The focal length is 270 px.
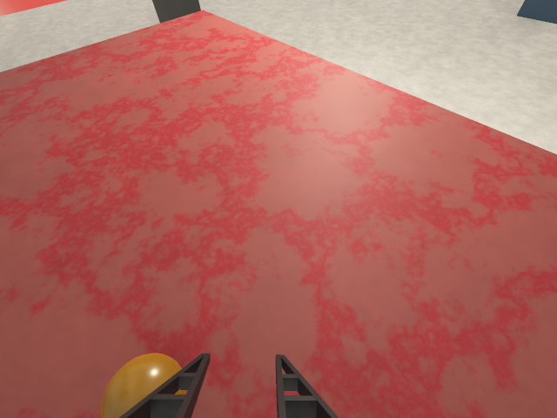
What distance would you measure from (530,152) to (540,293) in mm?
166

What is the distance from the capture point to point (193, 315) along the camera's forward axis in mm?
195

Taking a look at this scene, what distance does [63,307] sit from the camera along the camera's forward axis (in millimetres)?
204

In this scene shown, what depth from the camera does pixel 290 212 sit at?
24.7 centimetres

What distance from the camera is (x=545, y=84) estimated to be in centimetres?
145.0

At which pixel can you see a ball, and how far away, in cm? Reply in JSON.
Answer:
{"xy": [137, 382], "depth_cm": 13.5}

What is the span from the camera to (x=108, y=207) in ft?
0.87

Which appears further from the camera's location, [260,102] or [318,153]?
[260,102]

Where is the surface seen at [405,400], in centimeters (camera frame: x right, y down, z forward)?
(7.5, 11.3, 15.7)

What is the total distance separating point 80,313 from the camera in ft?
0.66

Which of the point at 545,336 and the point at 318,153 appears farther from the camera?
the point at 318,153

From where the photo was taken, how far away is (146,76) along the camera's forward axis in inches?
17.21

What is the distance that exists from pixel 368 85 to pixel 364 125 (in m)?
0.10

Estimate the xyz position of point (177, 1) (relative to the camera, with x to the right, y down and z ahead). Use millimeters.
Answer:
(-751, -1537, 1972)

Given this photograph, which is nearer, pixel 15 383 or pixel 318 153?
pixel 15 383

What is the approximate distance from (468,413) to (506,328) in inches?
2.45

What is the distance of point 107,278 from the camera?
8.55 inches

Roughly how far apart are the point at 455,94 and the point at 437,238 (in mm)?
1608
